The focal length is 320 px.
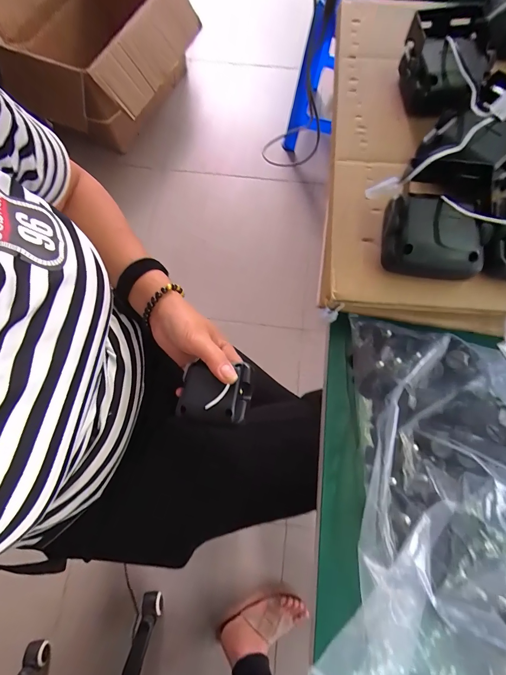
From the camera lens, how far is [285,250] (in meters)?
1.631

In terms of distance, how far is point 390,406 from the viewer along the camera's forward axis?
0.823 ft

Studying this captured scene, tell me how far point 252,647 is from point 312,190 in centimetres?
146.3

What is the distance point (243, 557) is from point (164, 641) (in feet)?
0.900

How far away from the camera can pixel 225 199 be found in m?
1.518

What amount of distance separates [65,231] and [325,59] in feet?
4.704

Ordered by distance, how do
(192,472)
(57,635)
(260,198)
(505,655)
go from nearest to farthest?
(505,655), (192,472), (57,635), (260,198)

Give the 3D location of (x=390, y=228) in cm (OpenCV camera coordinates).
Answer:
(10.8, -8.5, 25.2)

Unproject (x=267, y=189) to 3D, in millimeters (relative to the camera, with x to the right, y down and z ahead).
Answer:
(61, -625, 1360)

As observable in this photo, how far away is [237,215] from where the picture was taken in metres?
1.559

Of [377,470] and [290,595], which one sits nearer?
[377,470]

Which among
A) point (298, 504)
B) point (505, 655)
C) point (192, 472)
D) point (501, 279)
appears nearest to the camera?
point (505, 655)

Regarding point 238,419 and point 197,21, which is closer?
point 238,419

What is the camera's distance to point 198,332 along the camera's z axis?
0.328 m

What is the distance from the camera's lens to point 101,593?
0.946 m

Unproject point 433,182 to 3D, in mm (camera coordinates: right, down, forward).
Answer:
(143, -123, 254)

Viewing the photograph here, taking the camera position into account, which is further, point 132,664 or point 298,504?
point 132,664

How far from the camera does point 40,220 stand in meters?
0.241

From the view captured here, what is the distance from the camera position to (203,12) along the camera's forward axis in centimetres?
153.3

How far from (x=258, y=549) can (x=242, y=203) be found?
135.6cm

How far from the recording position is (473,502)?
0.694ft

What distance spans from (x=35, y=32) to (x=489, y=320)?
6.077 feet

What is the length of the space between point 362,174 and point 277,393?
1.036ft
